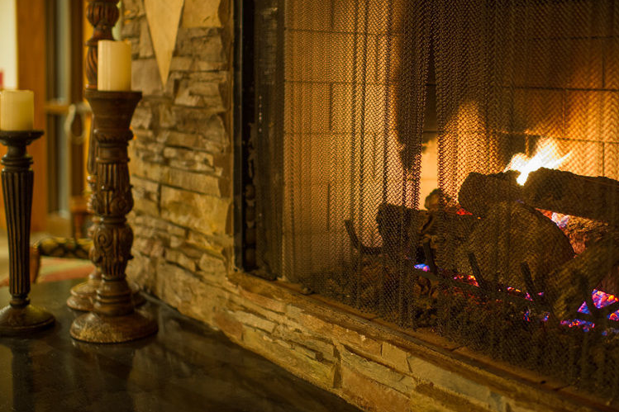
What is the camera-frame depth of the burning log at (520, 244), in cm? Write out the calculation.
Opposite edges: (474, 226), (543, 289)
Physical size parallel to the image plane ~ 23.0 cm
Size in pixels = sqrt((543 - 474)**2 + (289 - 226)**2) = 93 px
Focal length ~ 720 px
Distance = focal length * physical size / size in pixels = 720 * 23.0 / 93 = 178.1 cm
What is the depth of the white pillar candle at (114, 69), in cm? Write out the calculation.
Opposite edges: (114, 40), (114, 91)
Physical size parallel to the image plane ~ 16.8 cm
Size in pixels = 91 - 40 = 51 px
Distance = focal length * physical size / size in pixels = 720 * 16.8 / 51 = 237.2 cm
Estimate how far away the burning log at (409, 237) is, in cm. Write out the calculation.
Opposite edges: (375, 218), (471, 231)
Physical size parallel to the image plane ~ 26.4 cm
Size in pixels = sqrt((471 - 375)**2 + (231 - 218)**2) = 97 px
Distance = focal length * physical size / size in pixels = 720 * 26.4 / 97 = 196.0 cm
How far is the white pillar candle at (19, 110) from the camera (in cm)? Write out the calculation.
Opposite edges: (16, 89), (16, 131)
Physical size parallel to the image plane ~ 14.2 cm
Size in pixels = 131 - 89 = 42 px
Distance = focal length * physical size / size in pixels = 720 * 14.2 / 42 = 243.4 cm
